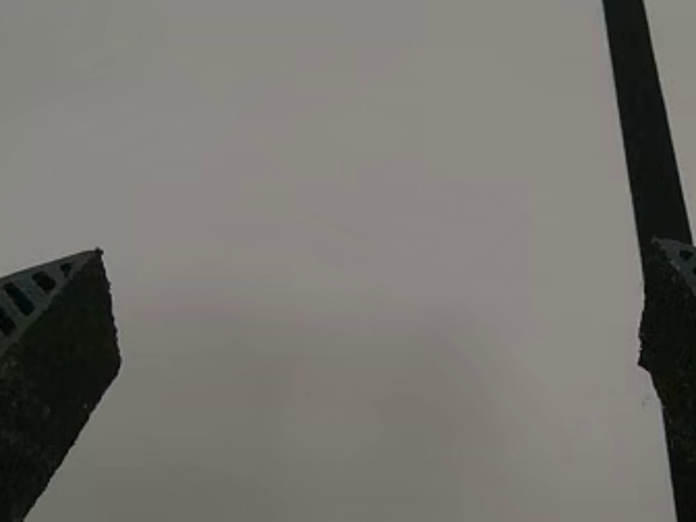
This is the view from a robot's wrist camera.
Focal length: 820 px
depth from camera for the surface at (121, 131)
The surface at (121, 131) has a depth from the camera of 0.430 m.
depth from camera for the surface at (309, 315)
The surface at (309, 315) has a depth from the camera of 0.346 m.
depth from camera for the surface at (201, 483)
The surface at (201, 483) has a depth from the camera of 0.301 m.
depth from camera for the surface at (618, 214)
The surface at (618, 214) has a depth from the camera of 0.370 m.
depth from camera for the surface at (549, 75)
The surface at (549, 75) has a depth from the camera of 0.437 m.
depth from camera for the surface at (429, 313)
The surface at (429, 313) has a depth from the camera of 0.342 m.
